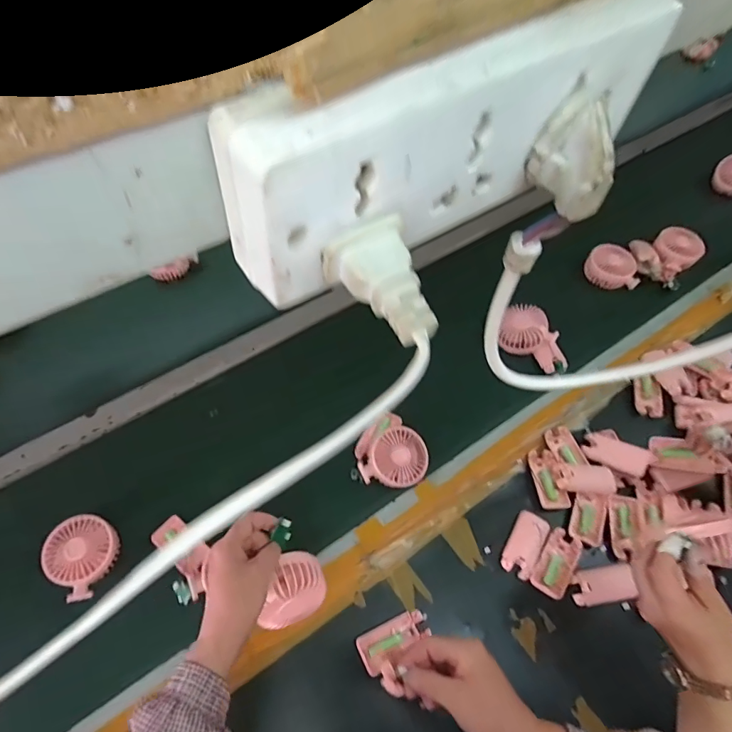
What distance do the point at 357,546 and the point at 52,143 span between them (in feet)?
2.03

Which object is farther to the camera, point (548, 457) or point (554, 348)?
point (554, 348)

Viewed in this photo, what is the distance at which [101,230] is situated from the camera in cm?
11.8

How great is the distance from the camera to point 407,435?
0.68 meters

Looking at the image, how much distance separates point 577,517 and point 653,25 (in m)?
0.66

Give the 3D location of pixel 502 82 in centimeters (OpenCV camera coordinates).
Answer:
(3.8, -7.8, 13.6)

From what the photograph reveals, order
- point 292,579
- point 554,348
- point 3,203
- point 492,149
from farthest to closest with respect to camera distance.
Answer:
point 554,348
point 292,579
point 492,149
point 3,203

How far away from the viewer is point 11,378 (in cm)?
80.8

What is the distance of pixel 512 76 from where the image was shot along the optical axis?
5.41 inches

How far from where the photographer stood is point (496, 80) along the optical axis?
0.442 feet

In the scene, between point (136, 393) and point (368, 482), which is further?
point (136, 393)

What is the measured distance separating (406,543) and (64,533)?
0.47 meters

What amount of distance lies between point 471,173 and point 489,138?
0.035 feet

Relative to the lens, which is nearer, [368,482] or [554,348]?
[368,482]

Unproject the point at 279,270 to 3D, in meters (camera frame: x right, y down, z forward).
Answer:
(-0.025, -0.027, 0.131)

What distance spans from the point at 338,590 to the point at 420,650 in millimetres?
236

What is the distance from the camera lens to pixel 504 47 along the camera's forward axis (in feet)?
0.44

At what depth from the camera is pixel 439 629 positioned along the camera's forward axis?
22.61 inches

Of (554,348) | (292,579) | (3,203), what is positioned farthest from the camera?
(554,348)

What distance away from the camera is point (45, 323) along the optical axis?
83.8 cm

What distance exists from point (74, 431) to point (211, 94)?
74.6 cm

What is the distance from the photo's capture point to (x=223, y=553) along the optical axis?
0.39 m

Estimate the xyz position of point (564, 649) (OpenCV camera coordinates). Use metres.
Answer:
(0.269, 0.387, 0.582)
